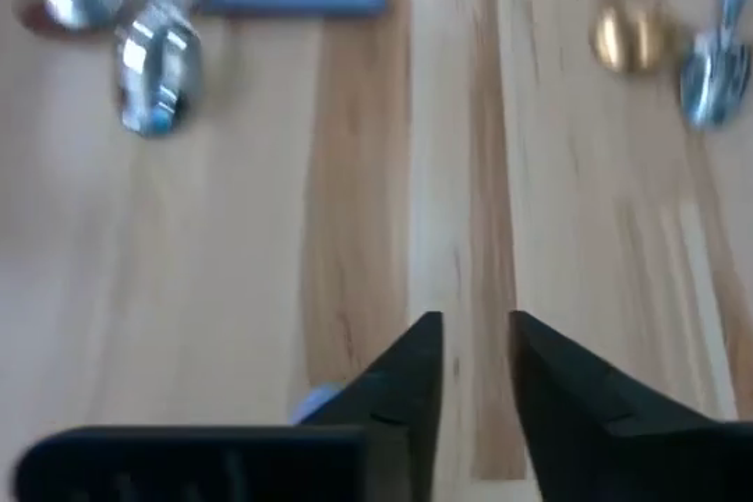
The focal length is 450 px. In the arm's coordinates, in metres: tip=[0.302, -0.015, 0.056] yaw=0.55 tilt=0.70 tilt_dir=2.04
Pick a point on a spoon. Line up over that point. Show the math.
Spoon: pixel (716, 70)
Going straight down, the gripper lands at: (452, 364)
Offset right in the image ~ 0.129 m
Offset up in the image ~ 0.140 m
Image right, in the arm's axes = (cos(yaw), sin(yaw)) = (cos(0.55), sin(0.55)) = (0.853, 0.523)
Image up, in the arm's axes = (-sin(yaw), cos(yaw)) = (-0.523, 0.853)
Move = offset right * image right + offset up * image up = 0.129 * (0.853, 0.523) + 0.140 * (-0.523, 0.853) = (0.037, 0.187) m
Target = tip + move = (0.302, -0.015) + (0.037, 0.187) = (0.339, 0.172) m
Distance to move = sqrt(0.037**2 + 0.187**2) = 0.191 m
Lined up to begin with (within 0.02 m)? 0.191 >= 0.02, so no
